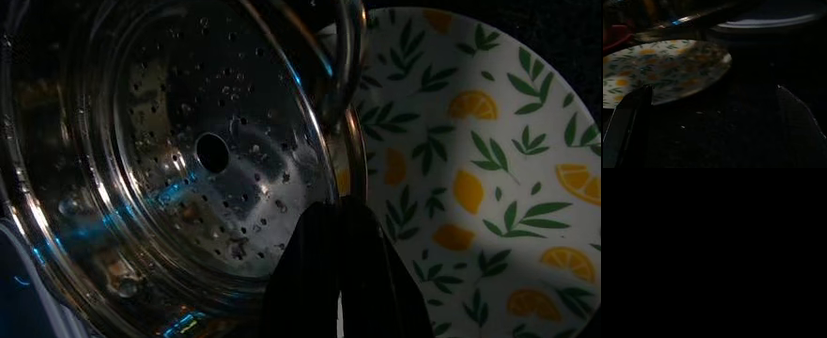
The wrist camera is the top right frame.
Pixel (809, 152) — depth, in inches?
3.3 in
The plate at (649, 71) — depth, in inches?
12.3 in
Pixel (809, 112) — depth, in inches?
3.4 in
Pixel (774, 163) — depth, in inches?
6.6 in
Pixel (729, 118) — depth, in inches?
8.5 in
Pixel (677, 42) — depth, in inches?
15.5 in
